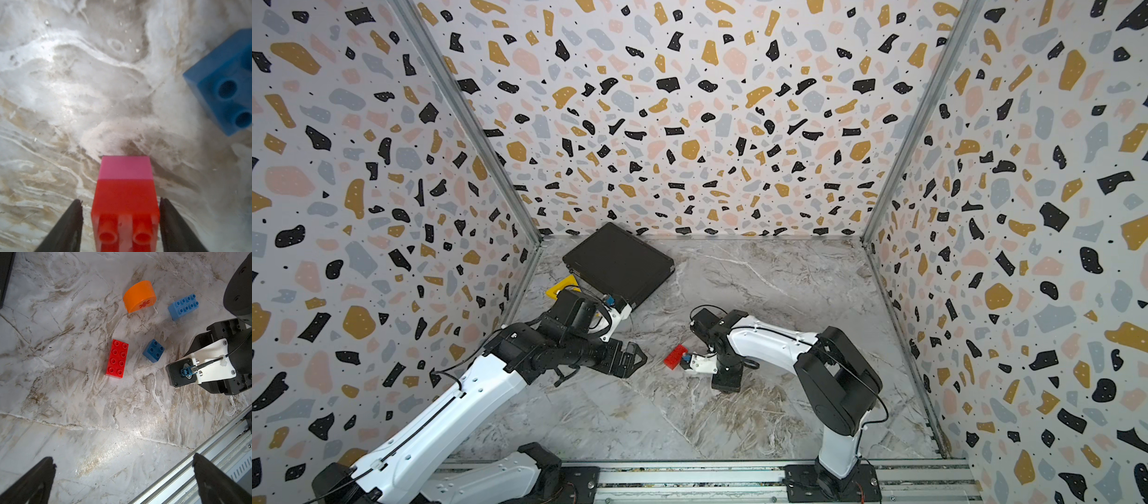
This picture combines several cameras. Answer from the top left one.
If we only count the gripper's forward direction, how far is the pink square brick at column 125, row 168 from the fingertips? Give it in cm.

Roughly 1.1 cm ahead of the tips.

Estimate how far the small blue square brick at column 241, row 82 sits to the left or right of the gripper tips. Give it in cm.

Roughly 4.9 cm right for the small blue square brick at column 241, row 82.

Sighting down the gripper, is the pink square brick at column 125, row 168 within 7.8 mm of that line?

no

